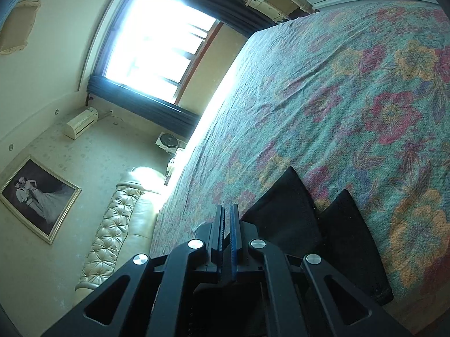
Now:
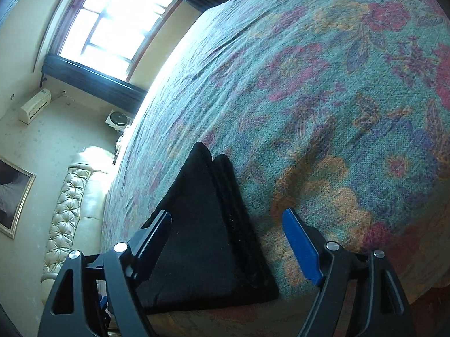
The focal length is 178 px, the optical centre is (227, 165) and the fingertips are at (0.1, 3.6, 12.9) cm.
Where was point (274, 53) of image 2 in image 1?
[373, 96]
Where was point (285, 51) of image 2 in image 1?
[383, 96]
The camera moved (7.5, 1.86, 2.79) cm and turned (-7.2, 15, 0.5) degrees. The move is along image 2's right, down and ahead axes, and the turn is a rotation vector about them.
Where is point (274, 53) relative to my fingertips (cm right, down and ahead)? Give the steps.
Same point in image 1: (373, 96)
Lens distortion: too large to triangulate
Depth ≈ 17.8 cm
Right of the camera ≈ 5.7 cm
Down from the camera ≈ -13.6 cm
Offset = (right, down, depth) - fingertips = (5.7, -13.6, 17.8) - (0.1, 3.6, 12.9) = (5.6, -17.2, 4.9) cm
Between the fingers? no
